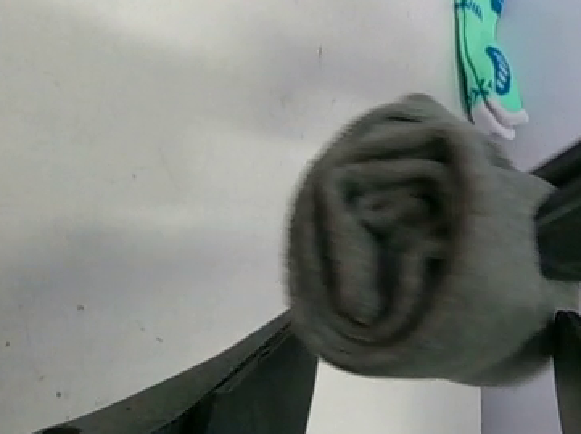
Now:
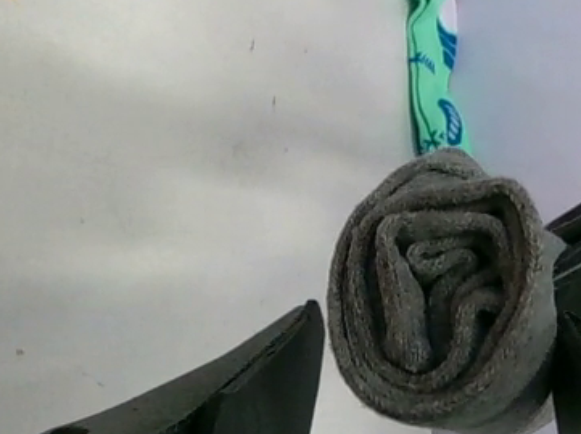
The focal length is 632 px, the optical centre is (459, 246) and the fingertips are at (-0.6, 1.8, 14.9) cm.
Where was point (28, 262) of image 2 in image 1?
[85, 220]
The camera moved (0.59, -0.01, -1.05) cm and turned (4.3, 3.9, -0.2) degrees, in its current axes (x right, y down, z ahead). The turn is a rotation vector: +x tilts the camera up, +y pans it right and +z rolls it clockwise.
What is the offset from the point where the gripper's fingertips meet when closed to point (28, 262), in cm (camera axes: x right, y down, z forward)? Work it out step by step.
Same point in image 1: (85, 220)
Lens distortion: small
With the camera's turn undone = (85, 220) rotated by (-4.3, -3.9, 0.2) degrees = (25, 266)
Disparity in y = 266 - 262 = 4 px, too small to triangulate
Depth ≈ 23.5 cm
Right of the camera ≈ -16.3 cm
Down from the camera ≈ 0.6 cm
From the fingertips = (right, down, depth) - fingertips = (-16.3, 0.6, 23.5) - (-0.6, 1.8, 14.9) = (-15.7, -1.2, 8.6) cm
If I closed now, would that point be between the fingertips? no
